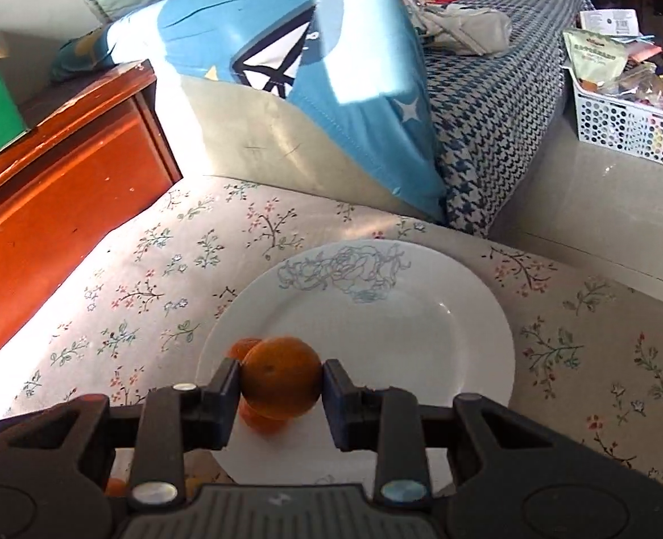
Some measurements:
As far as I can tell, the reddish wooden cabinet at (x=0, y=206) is 12.8 inches from the camera.
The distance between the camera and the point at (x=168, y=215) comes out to 17.6 inches.
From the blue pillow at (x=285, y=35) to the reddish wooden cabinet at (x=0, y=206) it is 12.6 inches.
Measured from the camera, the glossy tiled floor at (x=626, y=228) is 30.8 inches away.
